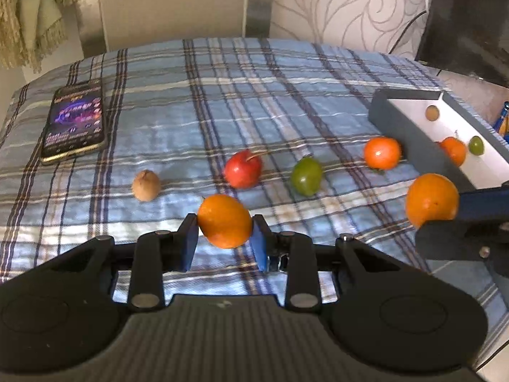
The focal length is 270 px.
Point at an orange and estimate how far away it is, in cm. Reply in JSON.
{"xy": [225, 222], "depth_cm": 13.6}
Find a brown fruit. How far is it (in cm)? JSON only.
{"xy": [147, 183], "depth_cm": 19.8}
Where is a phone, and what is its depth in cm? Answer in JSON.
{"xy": [75, 124], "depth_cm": 26.9}
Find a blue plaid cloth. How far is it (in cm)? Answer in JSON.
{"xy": [183, 105], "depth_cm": 31.1}
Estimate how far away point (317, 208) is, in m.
0.207
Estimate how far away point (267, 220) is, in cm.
19.9
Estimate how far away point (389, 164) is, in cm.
22.3
